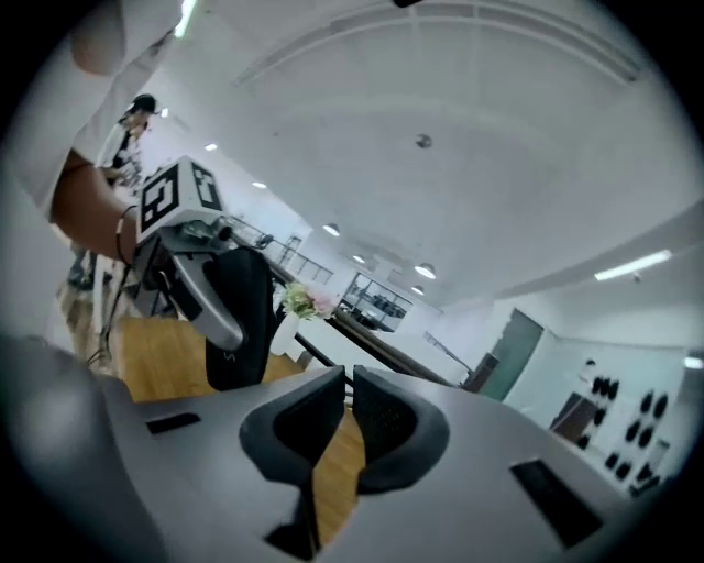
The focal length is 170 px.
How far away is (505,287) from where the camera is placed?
178.2 centimetres

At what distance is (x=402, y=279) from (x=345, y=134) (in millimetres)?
5567

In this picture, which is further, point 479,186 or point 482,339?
point 482,339

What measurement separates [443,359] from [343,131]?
4.060 meters

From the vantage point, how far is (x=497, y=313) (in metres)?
2.363

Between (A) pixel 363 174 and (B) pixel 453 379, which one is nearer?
(B) pixel 453 379

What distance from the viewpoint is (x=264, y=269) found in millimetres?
142

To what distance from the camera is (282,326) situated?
2.121 ft

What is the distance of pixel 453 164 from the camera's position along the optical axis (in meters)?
2.001

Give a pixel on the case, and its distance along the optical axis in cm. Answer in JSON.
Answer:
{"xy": [242, 320], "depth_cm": 13.6}

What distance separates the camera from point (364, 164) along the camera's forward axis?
9.947 ft

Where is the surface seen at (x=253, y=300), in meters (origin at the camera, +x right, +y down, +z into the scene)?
(-0.090, 0.015, 0.140)

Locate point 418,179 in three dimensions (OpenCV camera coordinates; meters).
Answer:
(1.259, -1.965, 2.686)

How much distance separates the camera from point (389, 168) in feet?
9.262

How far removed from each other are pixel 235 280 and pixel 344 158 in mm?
4075

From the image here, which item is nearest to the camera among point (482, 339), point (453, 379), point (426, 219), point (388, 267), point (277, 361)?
point (277, 361)

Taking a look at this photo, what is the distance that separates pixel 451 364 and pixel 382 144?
3566 mm

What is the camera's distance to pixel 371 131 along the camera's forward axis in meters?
2.235
